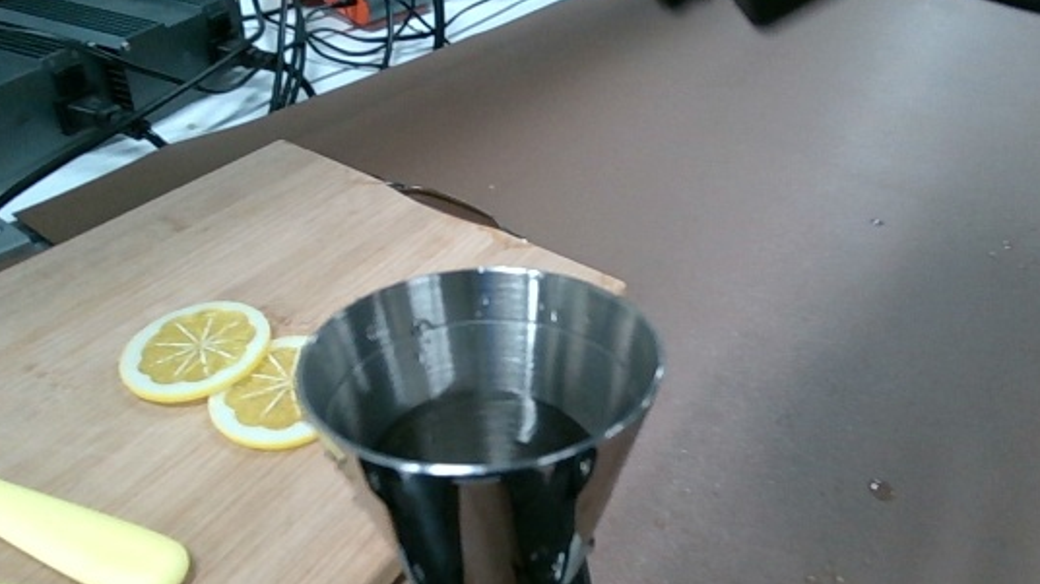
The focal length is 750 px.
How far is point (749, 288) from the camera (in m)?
0.425
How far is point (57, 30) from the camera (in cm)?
46.7
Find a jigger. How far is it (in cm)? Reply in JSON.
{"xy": [486, 392], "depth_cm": 12.2}
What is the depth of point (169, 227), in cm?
38.4
